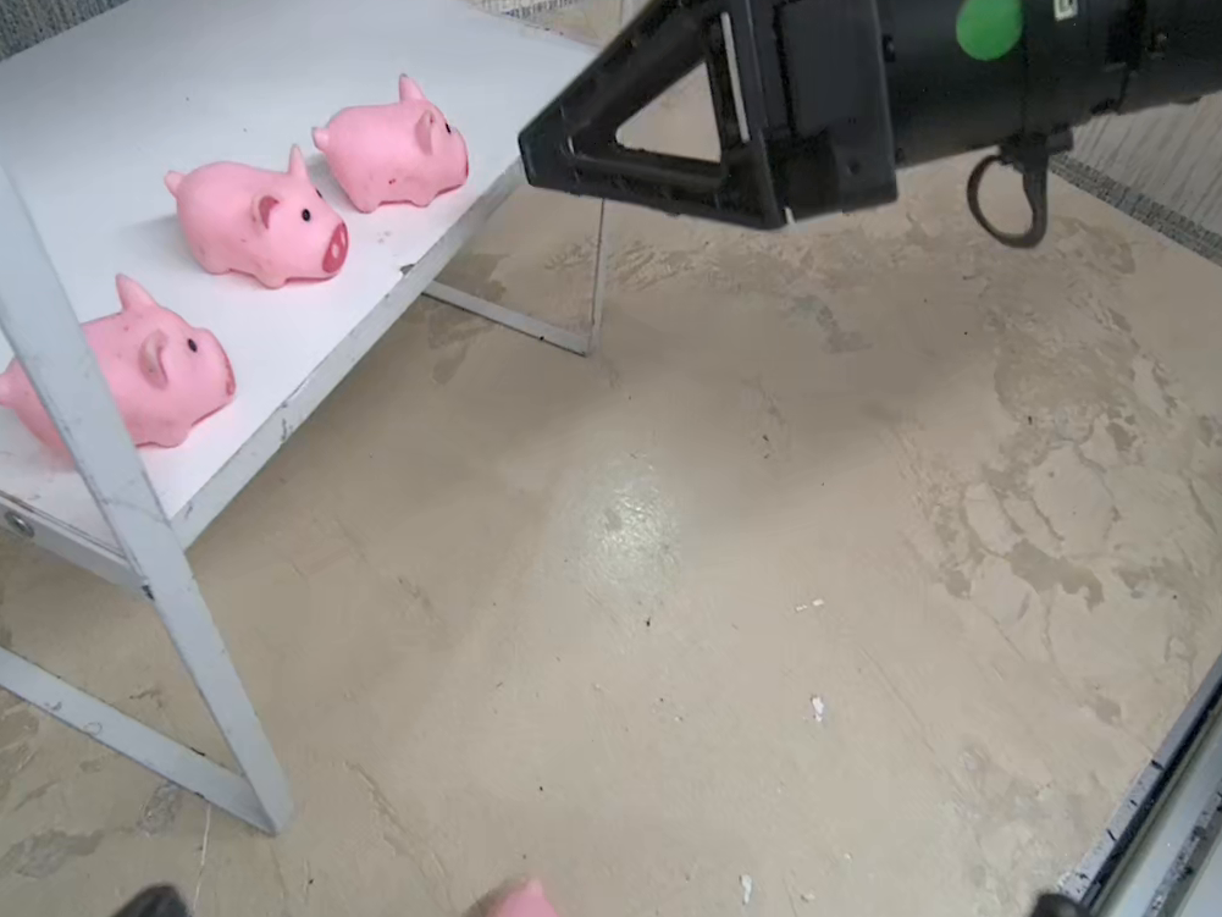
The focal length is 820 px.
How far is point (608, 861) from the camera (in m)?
0.31
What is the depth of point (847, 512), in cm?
43.2
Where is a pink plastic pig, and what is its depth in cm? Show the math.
Position in the image: (397, 153)
Endpoints: (339, 183), (446, 121)
Size in pixels = sqrt((446 - 339)**2 + (183 - 121)**2) = 124 px
Actual size ~ 3.9 cm
Depth = focal length * actual size / size in pixels = 820 * 3.9 / 124 = 25.8 cm
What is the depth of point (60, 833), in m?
0.30
